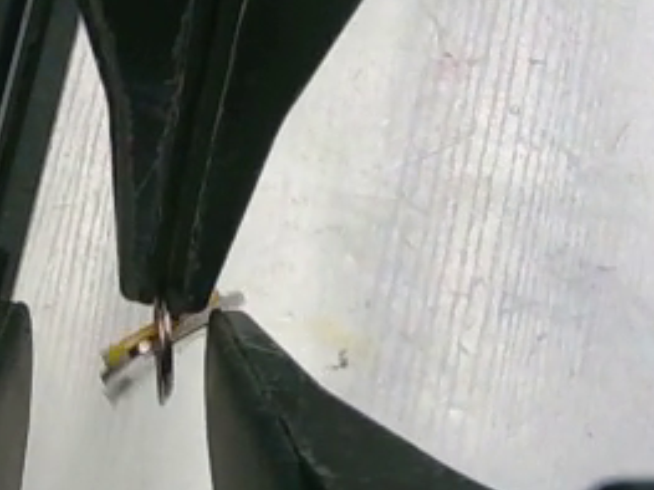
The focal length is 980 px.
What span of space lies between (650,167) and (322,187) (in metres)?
0.10

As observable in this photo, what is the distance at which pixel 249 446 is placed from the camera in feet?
0.34

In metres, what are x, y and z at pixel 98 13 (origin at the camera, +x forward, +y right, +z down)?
(0.099, -0.024, -0.024)

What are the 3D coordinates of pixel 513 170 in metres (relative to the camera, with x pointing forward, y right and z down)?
(0.320, 0.056, -0.023)

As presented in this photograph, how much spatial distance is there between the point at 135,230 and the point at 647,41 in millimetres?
246

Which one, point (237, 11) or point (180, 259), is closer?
point (237, 11)

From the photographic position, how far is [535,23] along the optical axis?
1.075 feet

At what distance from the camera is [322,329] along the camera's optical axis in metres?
0.31

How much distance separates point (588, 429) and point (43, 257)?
6.85 inches

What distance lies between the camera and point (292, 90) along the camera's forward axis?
4.35 inches

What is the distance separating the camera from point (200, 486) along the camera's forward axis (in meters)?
0.30

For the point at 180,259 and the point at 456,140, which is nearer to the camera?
the point at 180,259

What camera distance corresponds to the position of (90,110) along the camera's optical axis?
0.32 meters

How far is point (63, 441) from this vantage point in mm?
301

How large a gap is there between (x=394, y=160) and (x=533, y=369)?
76mm

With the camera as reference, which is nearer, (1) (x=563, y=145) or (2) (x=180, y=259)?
(2) (x=180, y=259)

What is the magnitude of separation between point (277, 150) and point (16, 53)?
0.10 metres

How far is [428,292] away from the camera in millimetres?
313

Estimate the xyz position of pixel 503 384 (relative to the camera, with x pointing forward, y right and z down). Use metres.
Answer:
(0.309, 0.051, 0.041)

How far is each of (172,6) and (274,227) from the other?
0.711ft

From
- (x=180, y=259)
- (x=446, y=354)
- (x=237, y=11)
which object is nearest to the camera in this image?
(x=237, y=11)

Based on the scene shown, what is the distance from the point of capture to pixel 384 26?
0.33 metres

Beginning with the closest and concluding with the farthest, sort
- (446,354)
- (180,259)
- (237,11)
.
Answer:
(237,11) → (180,259) → (446,354)
